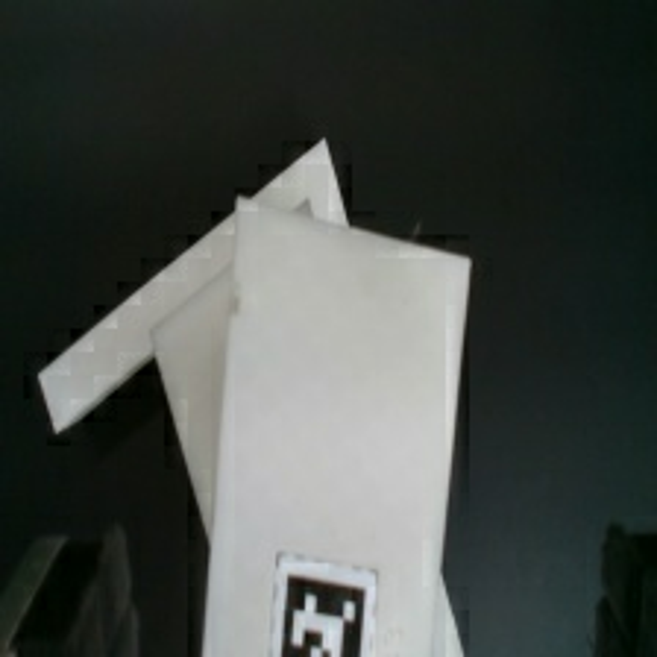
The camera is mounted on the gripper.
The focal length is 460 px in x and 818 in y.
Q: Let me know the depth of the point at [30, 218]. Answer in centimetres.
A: 27.0 centimetres
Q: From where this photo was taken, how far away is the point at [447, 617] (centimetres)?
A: 26.6 centimetres
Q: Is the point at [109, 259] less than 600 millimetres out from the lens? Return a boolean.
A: true
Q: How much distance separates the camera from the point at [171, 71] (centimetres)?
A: 27.5 centimetres
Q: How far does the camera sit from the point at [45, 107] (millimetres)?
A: 270 millimetres
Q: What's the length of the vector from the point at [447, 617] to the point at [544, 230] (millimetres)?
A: 149 millimetres
